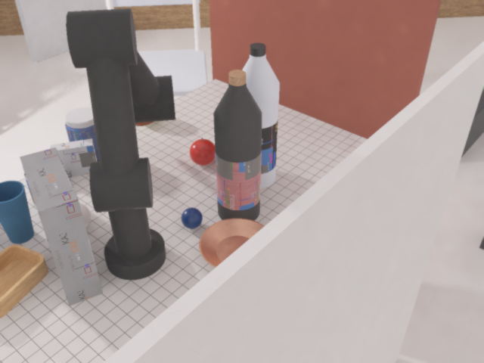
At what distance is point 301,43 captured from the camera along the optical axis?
1267 mm

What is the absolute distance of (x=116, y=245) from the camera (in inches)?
35.87

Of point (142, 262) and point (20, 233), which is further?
point (20, 233)

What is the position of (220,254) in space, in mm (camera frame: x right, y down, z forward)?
(-40, 137, 958)

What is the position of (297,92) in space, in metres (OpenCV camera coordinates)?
(0.147, -0.235, 1.351)

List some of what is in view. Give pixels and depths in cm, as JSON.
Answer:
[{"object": "box", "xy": [76, 156], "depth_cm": 112.8}]

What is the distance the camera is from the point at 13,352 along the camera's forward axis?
0.80 meters

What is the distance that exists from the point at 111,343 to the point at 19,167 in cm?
190.8

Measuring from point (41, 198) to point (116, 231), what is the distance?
15.3 cm

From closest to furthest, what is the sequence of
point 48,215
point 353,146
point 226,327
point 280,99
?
point 226,327
point 48,215
point 353,146
point 280,99

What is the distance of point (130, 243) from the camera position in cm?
88.6

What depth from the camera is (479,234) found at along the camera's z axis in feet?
6.86

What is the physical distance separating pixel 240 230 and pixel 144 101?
30.8 centimetres

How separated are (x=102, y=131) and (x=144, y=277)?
0.927 ft

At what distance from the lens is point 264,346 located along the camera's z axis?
2.189 feet

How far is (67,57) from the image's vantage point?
136.97 inches

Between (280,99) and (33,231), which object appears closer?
(33,231)

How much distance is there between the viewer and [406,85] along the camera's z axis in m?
1.13
